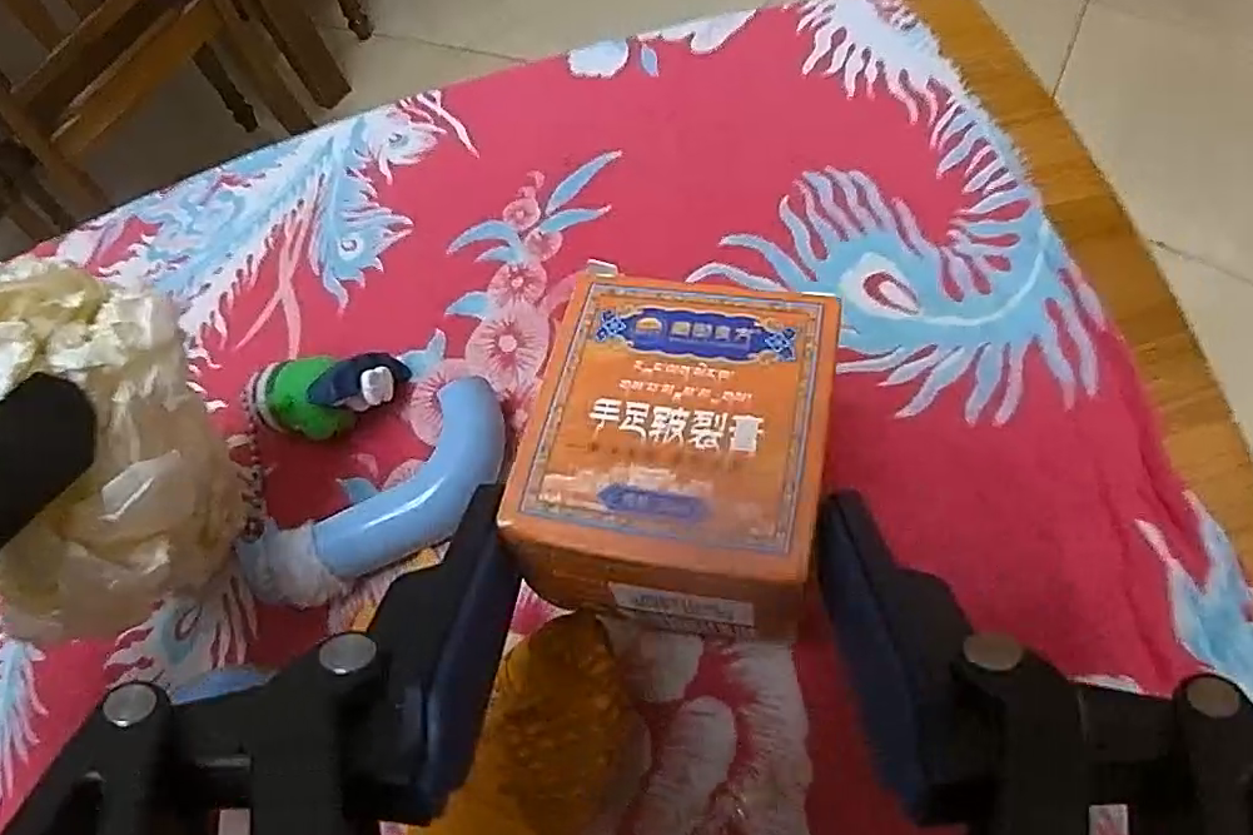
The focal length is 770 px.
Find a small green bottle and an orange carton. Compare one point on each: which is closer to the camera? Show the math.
Small green bottle: at (321, 396), depth ~ 17.4 cm
Orange carton: at (677, 446), depth ~ 10.8 cm
Comparison: 10.8 < 17.4
Answer: orange carton
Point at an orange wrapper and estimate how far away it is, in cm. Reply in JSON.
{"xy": [552, 746], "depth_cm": 11.1}
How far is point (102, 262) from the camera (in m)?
0.27
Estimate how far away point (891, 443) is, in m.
0.16
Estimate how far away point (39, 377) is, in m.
0.10
